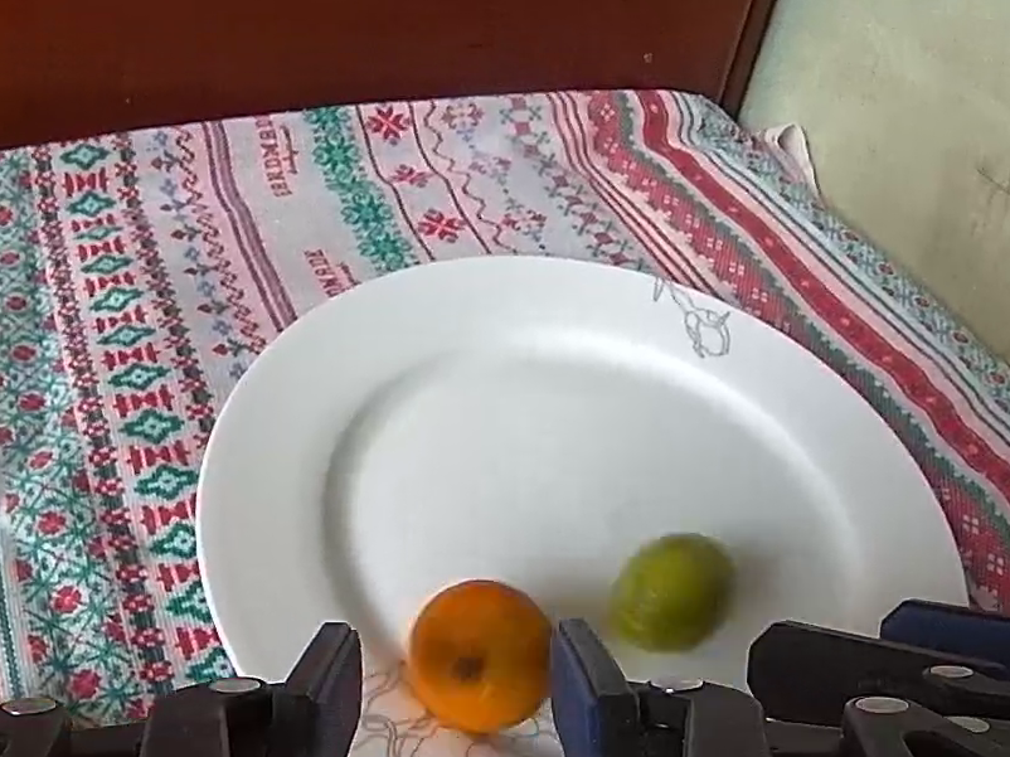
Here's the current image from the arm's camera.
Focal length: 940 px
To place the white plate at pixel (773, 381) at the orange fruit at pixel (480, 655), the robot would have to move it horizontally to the left in the image.
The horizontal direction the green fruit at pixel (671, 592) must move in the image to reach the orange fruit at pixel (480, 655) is left.
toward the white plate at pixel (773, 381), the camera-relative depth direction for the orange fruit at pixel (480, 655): farther
